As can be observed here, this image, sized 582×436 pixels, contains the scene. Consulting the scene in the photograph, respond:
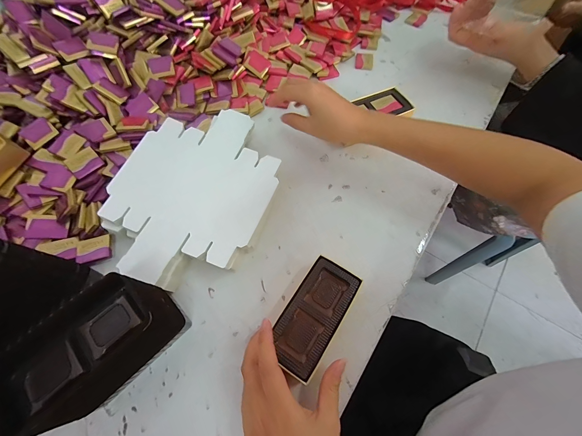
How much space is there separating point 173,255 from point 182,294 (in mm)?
49

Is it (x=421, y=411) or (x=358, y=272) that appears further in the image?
(x=421, y=411)

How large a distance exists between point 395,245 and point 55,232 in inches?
16.96

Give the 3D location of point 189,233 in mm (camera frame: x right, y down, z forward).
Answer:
(-119, 18, 294)

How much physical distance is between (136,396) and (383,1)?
80.3cm

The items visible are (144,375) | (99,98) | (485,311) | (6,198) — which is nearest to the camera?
(144,375)

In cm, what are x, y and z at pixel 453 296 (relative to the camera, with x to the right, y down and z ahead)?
(64.1, 31.0, 98.5)

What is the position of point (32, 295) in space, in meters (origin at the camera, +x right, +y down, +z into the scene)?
(-0.221, 0.066, 0.213)

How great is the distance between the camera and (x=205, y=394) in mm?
252

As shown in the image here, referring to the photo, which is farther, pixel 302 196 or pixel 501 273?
pixel 501 273

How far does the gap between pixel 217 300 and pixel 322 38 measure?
0.497 metres

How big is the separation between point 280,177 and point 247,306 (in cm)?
18.0

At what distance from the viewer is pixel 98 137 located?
1.154 feet

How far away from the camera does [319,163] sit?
0.373 meters

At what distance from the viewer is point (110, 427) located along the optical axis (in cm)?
24.1

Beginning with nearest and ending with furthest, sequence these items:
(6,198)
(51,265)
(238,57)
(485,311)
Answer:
1. (51,265)
2. (6,198)
3. (238,57)
4. (485,311)

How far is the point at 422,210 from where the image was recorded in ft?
1.101

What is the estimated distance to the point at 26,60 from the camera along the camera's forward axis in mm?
360

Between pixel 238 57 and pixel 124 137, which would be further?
pixel 238 57

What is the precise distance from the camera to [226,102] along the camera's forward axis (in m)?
0.397

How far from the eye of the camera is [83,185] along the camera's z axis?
0.337m

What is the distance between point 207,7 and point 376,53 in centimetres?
31.1

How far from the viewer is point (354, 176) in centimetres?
35.9
